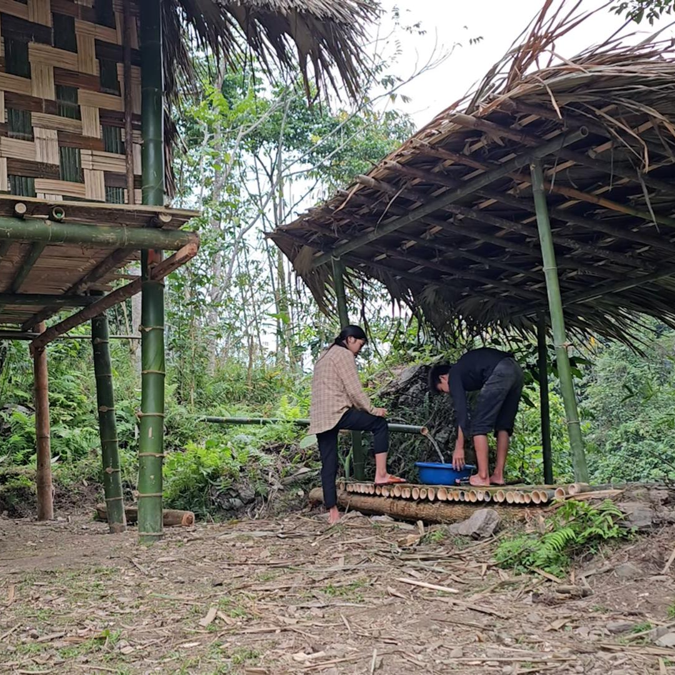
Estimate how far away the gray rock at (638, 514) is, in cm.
456.2
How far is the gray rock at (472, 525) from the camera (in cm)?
530.1
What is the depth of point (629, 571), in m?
4.109
